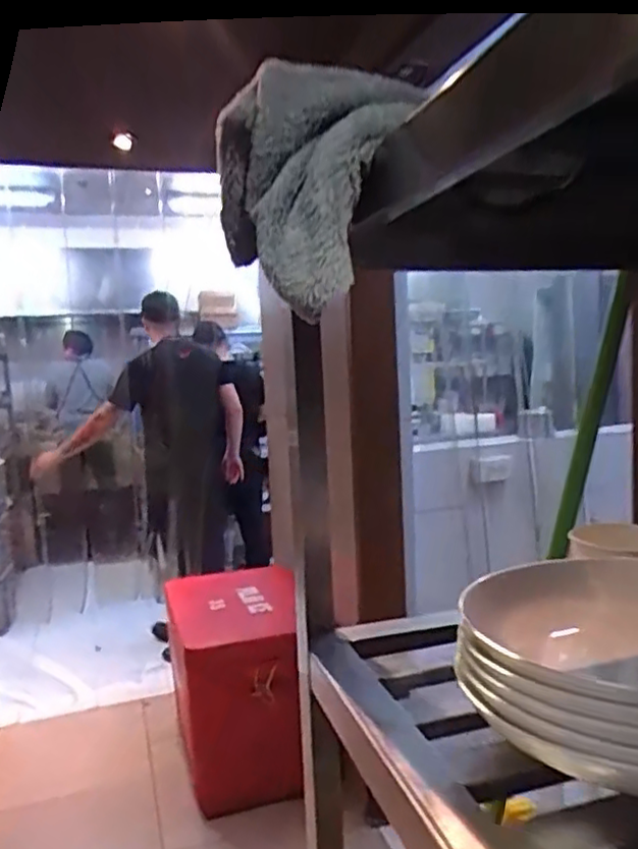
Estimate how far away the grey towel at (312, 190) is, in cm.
43.0
